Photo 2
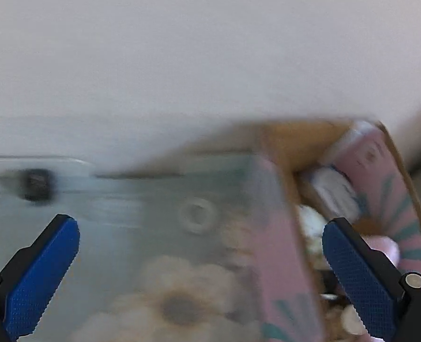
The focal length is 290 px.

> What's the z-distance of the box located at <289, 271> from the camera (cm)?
Maybe 22.1 centimetres.
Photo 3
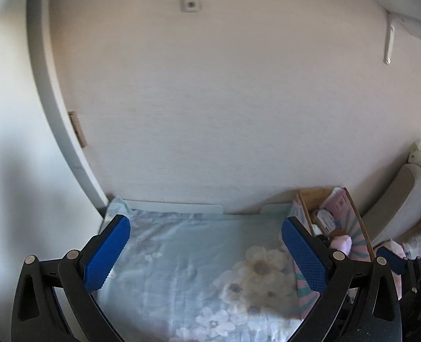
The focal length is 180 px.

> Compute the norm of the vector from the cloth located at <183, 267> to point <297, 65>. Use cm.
Around 40.5 centimetres.
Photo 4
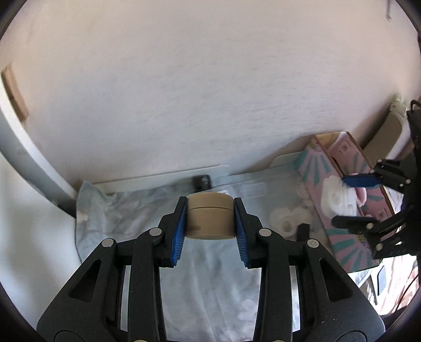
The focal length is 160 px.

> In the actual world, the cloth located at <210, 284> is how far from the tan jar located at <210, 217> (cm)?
My estimate is 14.3 centimetres.
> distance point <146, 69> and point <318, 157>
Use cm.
About 32.7 centimetres, straight-line.
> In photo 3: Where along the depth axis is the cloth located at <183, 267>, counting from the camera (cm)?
Around 30.6 centimetres.
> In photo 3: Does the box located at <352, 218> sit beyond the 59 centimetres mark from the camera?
no
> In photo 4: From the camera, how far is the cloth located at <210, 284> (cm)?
Maybe 17.6 centimetres.
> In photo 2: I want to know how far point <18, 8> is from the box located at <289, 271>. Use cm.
Around 27.7 centimetres.
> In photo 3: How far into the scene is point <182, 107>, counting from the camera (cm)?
About 27.1 centimetres from the camera.
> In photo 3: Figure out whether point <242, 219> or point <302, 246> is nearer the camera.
Should be point <302, 246>.
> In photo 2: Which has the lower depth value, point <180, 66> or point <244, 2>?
Point <244, 2> is the nearer one.
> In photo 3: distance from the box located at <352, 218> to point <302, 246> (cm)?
Around 39.0 centimetres.
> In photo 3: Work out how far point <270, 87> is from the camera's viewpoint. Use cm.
About 25.5 centimetres.
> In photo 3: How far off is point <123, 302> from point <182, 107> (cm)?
About 36.3 centimetres.
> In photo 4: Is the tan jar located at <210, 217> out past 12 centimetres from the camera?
no
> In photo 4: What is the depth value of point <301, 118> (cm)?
About 25.3 centimetres from the camera.
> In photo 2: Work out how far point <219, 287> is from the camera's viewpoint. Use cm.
That's 24.0 centimetres.
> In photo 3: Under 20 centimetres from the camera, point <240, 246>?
no
